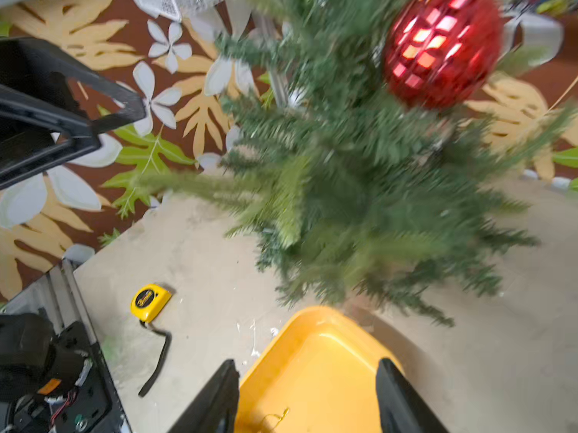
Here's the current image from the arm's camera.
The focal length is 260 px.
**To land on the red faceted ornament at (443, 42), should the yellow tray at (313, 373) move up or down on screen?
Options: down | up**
up

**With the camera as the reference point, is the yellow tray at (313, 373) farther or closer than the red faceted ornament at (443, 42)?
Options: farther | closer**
farther

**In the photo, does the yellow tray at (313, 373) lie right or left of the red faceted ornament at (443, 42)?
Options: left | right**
left

